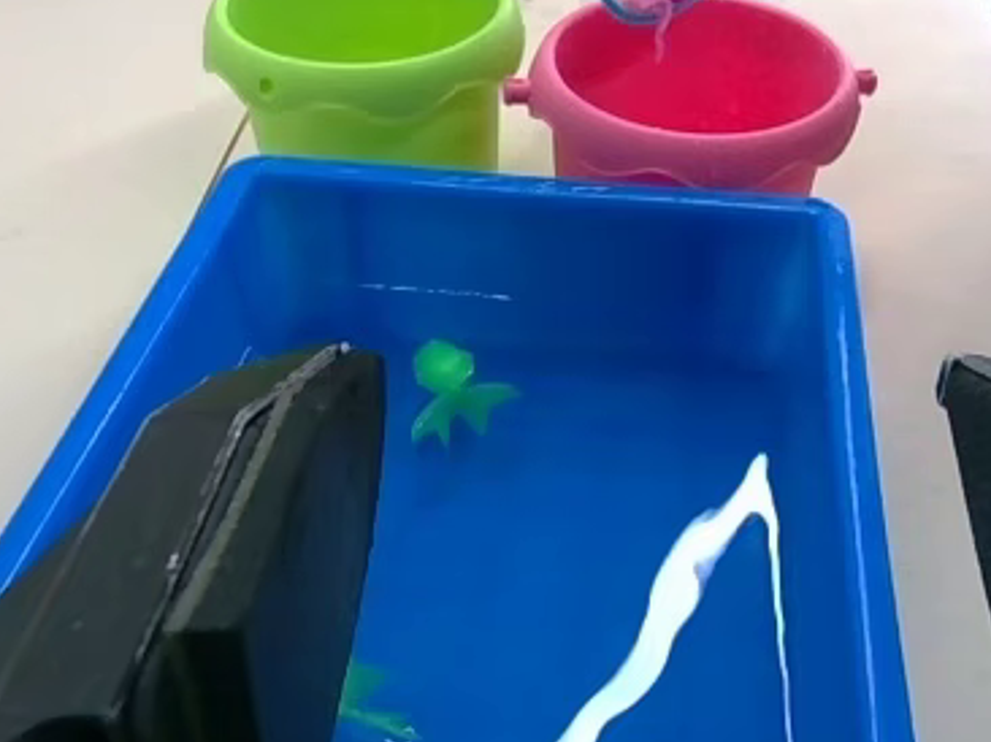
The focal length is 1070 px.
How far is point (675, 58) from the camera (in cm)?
41.6
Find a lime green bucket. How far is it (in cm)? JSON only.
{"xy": [377, 31], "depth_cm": 44.0}
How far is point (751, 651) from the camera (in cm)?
28.1
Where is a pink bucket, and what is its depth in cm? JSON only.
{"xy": [751, 98], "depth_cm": 41.5}
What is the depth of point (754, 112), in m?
0.41
